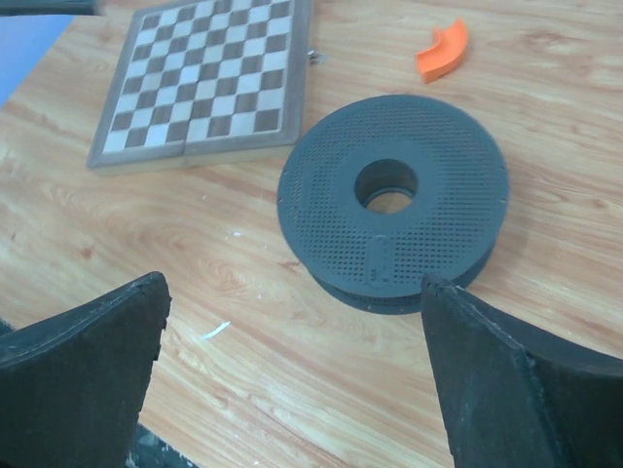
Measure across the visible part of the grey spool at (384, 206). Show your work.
Physical size: about 19.4 cm
Opposite edges: (294, 254), (497, 148)
Apparent size = sqrt((497 - 294)^2 + (254 - 148)^2) = 229 px
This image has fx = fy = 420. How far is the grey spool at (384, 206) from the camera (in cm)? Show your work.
Distance from the camera = focal length * physical size / apparent size = 420 * 19.4 / 229 = 35.6 cm
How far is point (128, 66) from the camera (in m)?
0.594
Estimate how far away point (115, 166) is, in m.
0.526
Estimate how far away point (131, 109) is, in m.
0.554
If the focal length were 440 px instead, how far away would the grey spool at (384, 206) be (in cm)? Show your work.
Distance from the camera = focal length * physical size / apparent size = 440 * 19.4 / 229 = 37.3 cm
